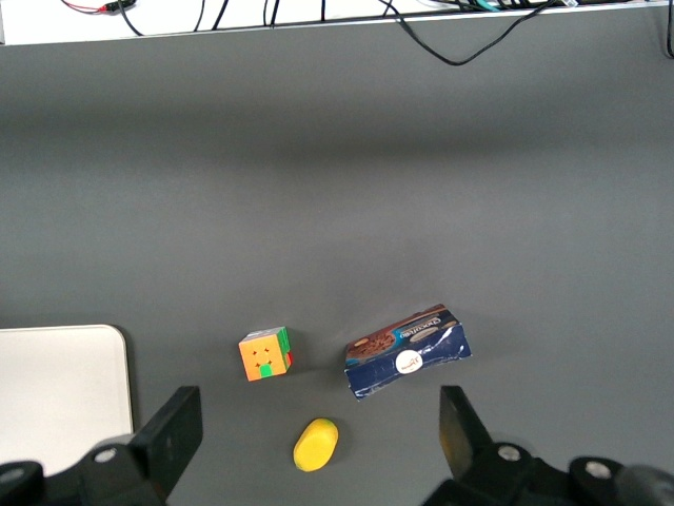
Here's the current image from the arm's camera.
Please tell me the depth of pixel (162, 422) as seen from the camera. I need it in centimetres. 11
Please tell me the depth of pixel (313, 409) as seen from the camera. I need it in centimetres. 64
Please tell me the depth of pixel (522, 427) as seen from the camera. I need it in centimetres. 64
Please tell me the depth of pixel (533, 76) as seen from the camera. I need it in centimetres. 60
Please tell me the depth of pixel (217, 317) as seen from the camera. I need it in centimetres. 63
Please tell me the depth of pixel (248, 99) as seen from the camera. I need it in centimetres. 62
